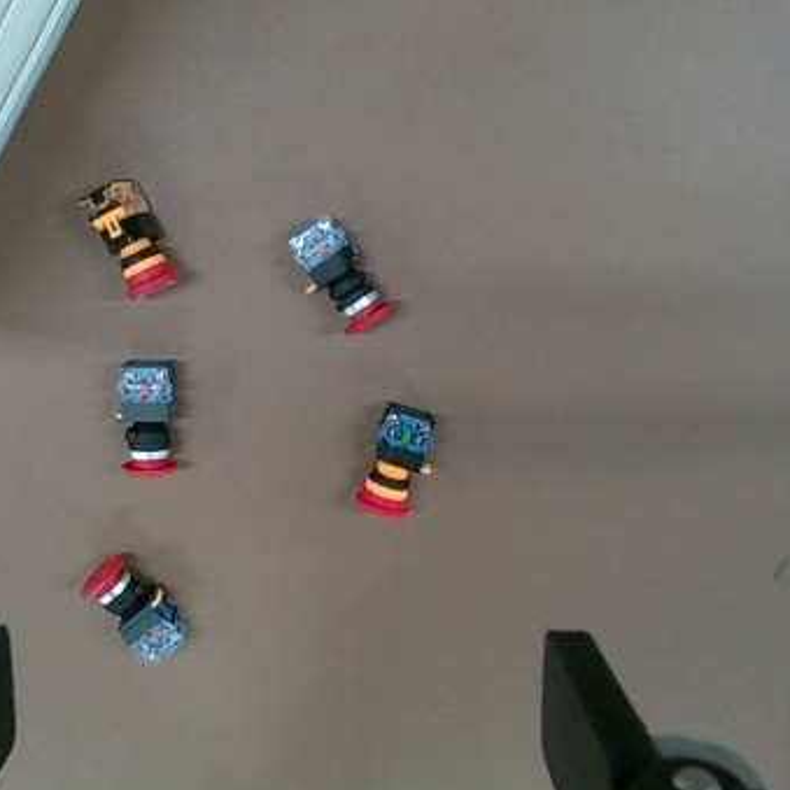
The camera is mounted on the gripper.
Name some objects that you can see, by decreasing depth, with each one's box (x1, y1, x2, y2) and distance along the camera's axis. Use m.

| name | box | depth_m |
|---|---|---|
| small toy figure | [82, 555, 186, 664] | 0.648 |
| small toy figure | [357, 401, 436, 520] | 0.621 |
| small toy figure | [117, 359, 179, 478] | 0.617 |
| small toy figure | [289, 217, 396, 336] | 0.599 |
| small toy figure | [79, 179, 182, 301] | 0.586 |

